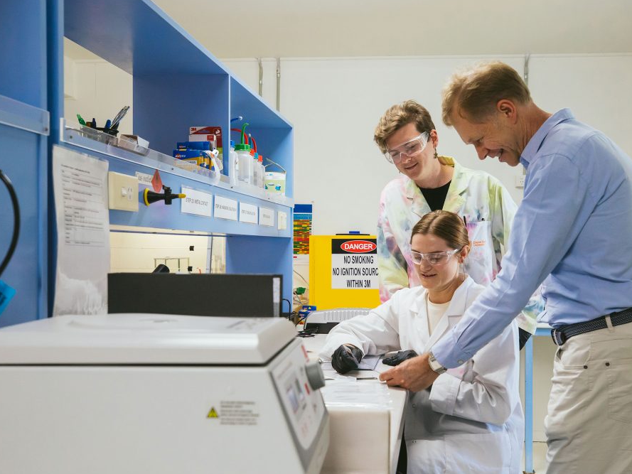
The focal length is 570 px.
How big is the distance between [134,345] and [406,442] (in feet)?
4.33

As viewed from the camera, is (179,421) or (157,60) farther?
(157,60)

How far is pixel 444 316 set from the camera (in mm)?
1909

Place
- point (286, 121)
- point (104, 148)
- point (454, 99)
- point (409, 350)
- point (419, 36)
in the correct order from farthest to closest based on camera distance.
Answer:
point (419, 36) → point (286, 121) → point (409, 350) → point (454, 99) → point (104, 148)

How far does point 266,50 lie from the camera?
4104mm

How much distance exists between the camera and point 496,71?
1469 mm

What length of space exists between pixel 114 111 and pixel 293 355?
4074mm

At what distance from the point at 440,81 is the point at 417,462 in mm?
3162

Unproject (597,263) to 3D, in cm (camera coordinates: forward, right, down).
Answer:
(139, 68, 6)

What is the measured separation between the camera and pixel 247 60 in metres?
4.32

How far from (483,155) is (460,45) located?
2611mm

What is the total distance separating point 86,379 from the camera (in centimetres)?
69

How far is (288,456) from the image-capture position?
0.67m

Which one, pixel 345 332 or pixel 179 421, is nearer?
pixel 179 421

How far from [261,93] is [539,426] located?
319 cm

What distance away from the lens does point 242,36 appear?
149 inches

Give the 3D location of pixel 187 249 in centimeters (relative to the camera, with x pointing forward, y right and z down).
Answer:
(314, -71, 7)

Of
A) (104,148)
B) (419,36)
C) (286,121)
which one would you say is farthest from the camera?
(419,36)

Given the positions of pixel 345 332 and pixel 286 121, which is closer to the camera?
pixel 345 332

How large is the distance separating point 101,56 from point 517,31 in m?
2.78

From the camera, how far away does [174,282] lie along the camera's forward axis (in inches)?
41.5

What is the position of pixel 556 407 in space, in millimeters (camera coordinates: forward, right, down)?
(1476, 619, 440)

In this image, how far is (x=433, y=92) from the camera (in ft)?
13.8
